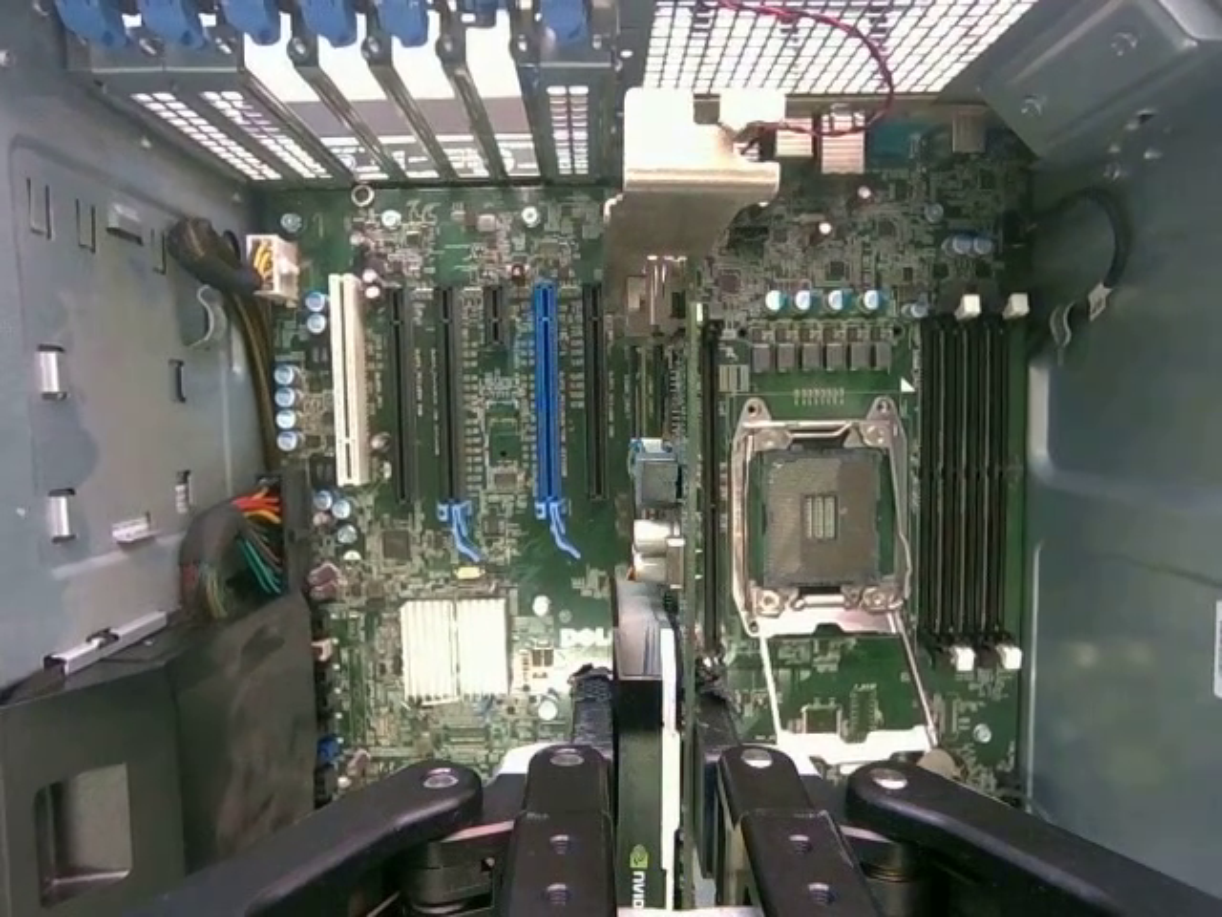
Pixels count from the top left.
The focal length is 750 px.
1. From this photo, how wide is the CPU socket at (816, 486) (mm)?
76 mm
2. How far does the CPU socket at (816, 486) lie from the point of view of this shot (mm)?
323 mm
